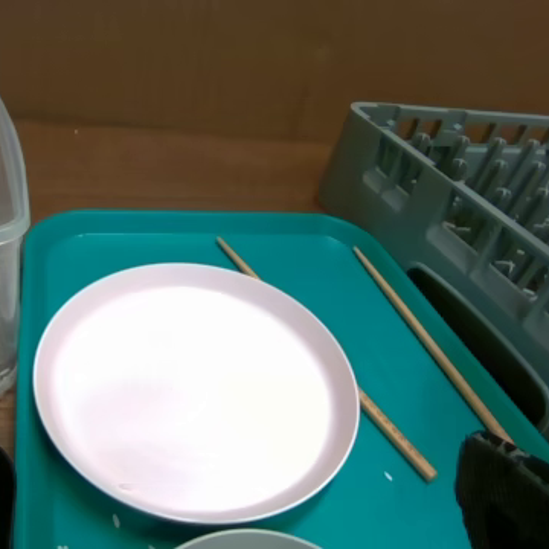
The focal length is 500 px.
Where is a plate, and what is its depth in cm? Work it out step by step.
Location: (199, 403)
Edge pixels: (40, 341), (351, 445)
Apparent size = √((351 − 40)² + (445 − 341)²) = 328 px
Real size ≈ 18.0 cm
Distance = focal length × real size / apparent size = 500 × 18.0 / 328 = 27.4 cm
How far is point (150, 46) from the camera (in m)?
0.535
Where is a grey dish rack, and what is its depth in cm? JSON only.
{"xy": [534, 212], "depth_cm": 55.7}
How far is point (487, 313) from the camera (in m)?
0.352
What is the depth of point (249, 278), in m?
0.352
